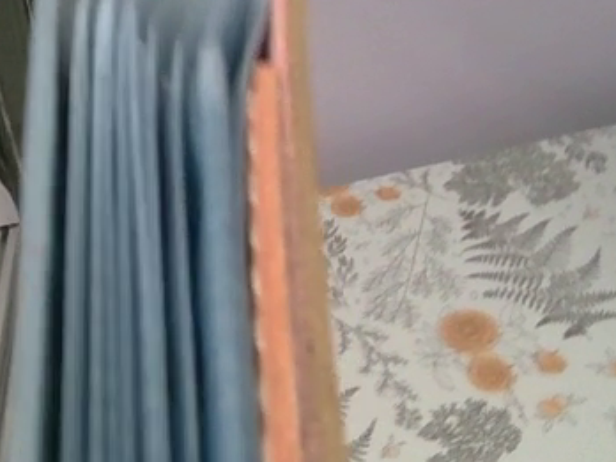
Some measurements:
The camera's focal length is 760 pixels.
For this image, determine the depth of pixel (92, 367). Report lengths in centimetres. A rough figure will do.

approx. 6 centimetres

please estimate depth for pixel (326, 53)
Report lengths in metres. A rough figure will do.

approx. 0.69 metres

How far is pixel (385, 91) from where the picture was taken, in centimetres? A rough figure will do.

approx. 73 centimetres

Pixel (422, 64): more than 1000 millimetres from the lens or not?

no

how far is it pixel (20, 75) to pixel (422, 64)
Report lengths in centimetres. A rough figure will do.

approx. 65 centimetres

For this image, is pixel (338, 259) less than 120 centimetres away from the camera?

yes

